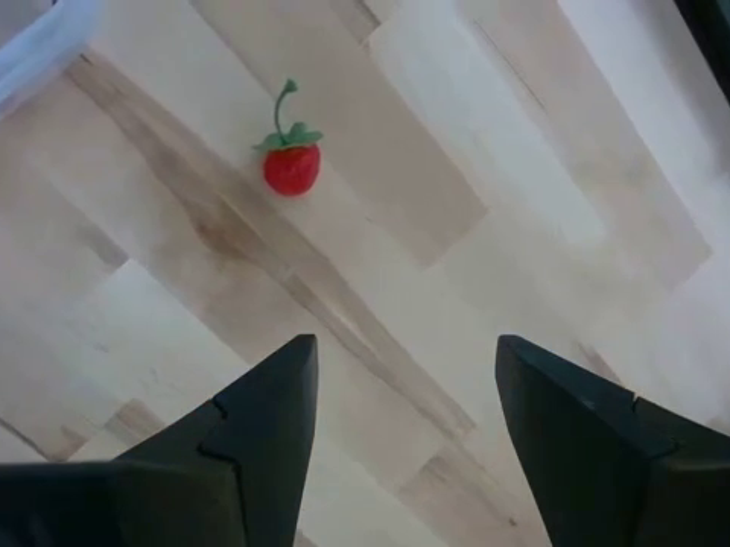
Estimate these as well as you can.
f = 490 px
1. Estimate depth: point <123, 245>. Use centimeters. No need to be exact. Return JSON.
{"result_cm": 21}
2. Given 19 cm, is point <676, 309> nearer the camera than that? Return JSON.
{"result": false}
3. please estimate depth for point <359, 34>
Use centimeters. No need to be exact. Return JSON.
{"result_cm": 21}
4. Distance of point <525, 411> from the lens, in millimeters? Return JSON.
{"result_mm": 91}
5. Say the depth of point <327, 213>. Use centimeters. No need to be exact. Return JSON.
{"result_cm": 22}
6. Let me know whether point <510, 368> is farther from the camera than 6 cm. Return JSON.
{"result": true}
